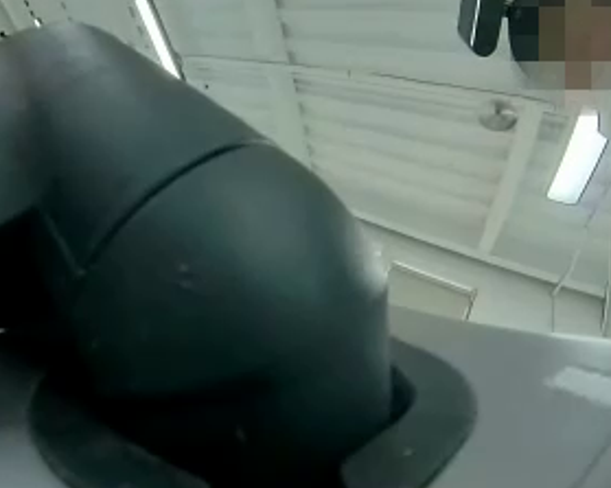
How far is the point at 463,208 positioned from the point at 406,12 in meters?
1.547

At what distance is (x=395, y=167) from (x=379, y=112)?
0.502m

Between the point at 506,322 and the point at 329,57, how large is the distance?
238.1cm

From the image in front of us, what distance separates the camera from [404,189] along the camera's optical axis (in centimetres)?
268.9

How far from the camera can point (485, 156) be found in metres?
2.072

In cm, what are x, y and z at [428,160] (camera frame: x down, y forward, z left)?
(-55.5, 233.8, -89.8)

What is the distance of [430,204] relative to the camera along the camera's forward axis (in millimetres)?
2681

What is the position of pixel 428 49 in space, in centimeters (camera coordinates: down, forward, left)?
(-104.7, 164.8, -75.1)

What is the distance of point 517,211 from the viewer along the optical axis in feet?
7.310

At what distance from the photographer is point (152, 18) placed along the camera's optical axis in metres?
1.945

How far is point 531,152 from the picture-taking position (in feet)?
5.689

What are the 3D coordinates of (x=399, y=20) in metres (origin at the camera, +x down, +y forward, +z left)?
(-1.201, 1.575, -0.592)

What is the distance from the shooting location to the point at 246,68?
2.382m

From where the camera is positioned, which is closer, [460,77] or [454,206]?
[460,77]

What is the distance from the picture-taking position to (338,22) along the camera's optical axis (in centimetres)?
174.6

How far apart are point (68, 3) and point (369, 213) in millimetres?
4529

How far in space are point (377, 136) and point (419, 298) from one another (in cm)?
137.3

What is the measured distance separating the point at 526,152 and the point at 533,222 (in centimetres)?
68.9

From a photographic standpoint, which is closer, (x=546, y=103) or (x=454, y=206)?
(x=546, y=103)

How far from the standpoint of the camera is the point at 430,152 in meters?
2.262
